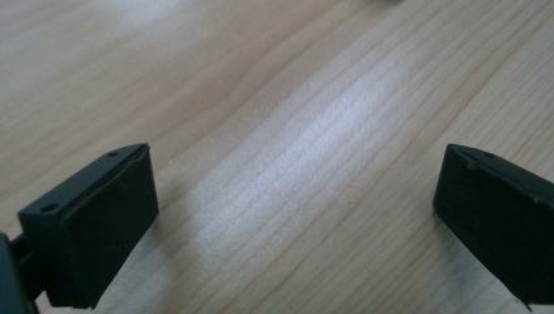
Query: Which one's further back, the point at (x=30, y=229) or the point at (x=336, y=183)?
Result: the point at (x=336, y=183)
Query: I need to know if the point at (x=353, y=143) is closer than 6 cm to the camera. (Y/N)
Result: N
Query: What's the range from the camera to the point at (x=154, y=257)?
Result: 9.4 cm
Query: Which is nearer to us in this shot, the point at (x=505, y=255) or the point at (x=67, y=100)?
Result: the point at (x=505, y=255)
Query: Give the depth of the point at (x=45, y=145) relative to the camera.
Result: 11.0 cm
